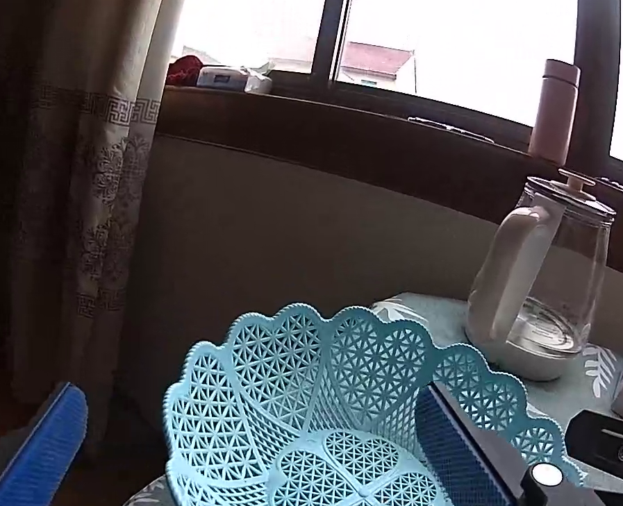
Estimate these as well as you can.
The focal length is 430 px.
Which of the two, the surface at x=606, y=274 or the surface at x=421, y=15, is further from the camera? The surface at x=421, y=15 is deeper.
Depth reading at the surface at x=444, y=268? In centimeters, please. 64.9 centimetres from the camera.
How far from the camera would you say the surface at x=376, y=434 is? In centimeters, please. Around 25.1 centimetres.
